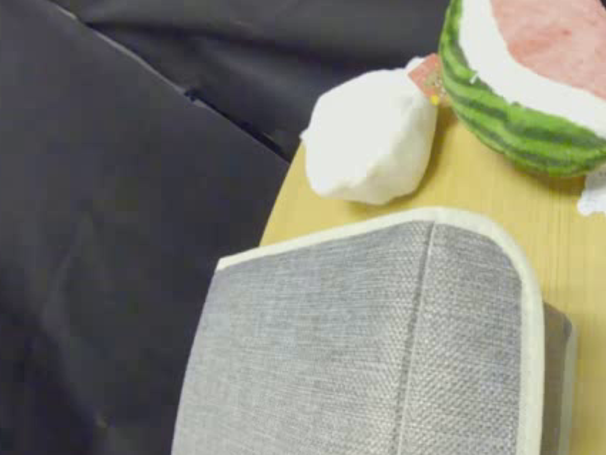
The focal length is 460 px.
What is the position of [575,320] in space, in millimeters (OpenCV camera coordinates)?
(183, 72, 267)

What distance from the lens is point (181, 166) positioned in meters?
0.956

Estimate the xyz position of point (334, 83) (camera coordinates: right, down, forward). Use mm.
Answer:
(37, -305, 826)

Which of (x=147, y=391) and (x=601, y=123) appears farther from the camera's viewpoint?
(x=147, y=391)

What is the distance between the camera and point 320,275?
218mm

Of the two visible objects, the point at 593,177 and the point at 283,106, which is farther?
the point at 283,106

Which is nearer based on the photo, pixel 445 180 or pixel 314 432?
pixel 314 432

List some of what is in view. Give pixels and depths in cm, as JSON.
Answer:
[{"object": "storage box", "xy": [365, 438], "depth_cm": 14.9}, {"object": "white plush", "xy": [370, 137], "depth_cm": 42.1}, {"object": "plush watermelon slice", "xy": [538, 74], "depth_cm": 27.6}]

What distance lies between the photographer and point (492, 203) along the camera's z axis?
384 mm

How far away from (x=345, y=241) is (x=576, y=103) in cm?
19.3

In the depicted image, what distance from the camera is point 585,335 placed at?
256mm

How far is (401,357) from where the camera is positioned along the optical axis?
0.155 m

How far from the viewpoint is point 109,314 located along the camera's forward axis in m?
0.899

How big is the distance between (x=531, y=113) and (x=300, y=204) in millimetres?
396

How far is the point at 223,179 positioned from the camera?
1.009 metres

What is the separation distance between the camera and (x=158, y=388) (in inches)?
37.76

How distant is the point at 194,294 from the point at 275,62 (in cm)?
56.4

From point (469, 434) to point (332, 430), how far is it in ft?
0.188
